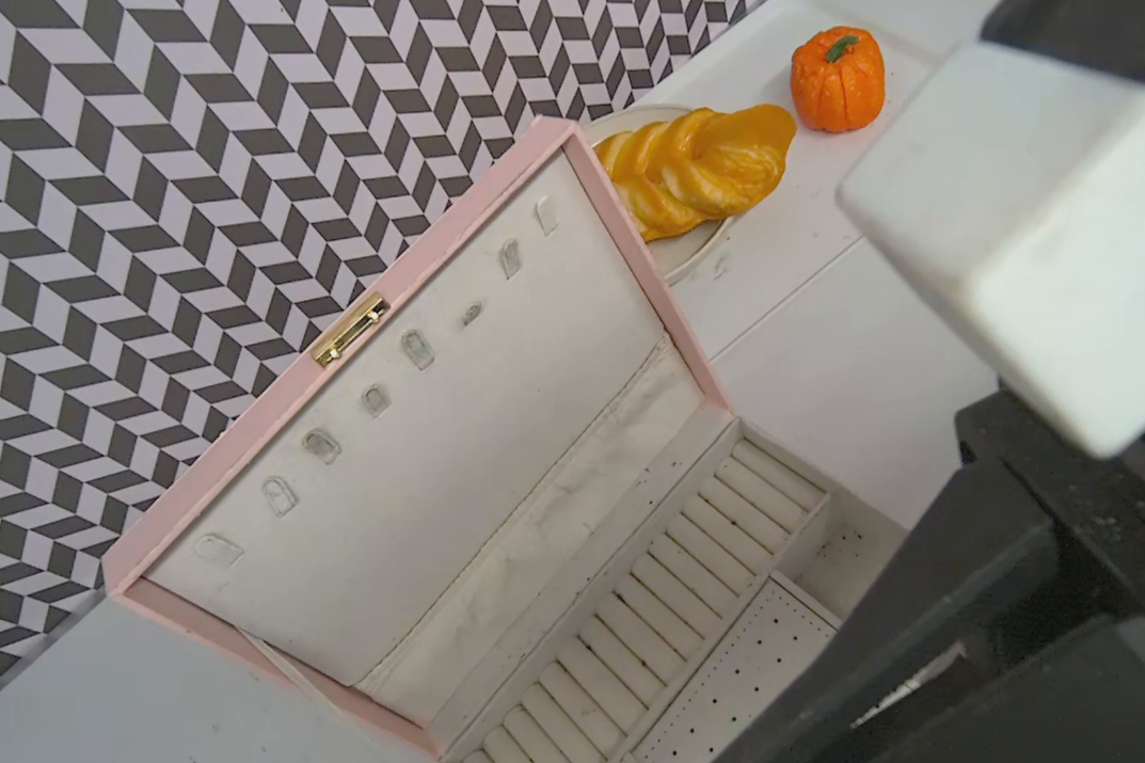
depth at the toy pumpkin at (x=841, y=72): 53.6 centimetres
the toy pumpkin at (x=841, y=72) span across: 6.9 centimetres
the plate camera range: 55.9 centimetres
